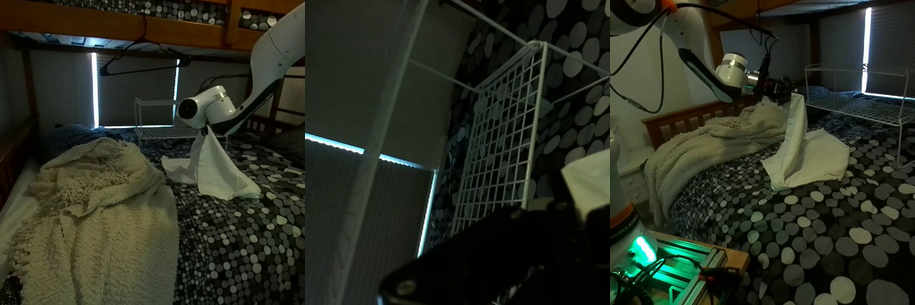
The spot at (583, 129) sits 0.6m from the camera.
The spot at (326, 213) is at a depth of 1.1m.
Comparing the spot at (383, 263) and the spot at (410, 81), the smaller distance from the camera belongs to the spot at (383, 263).
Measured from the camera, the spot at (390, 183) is 1.3m away.
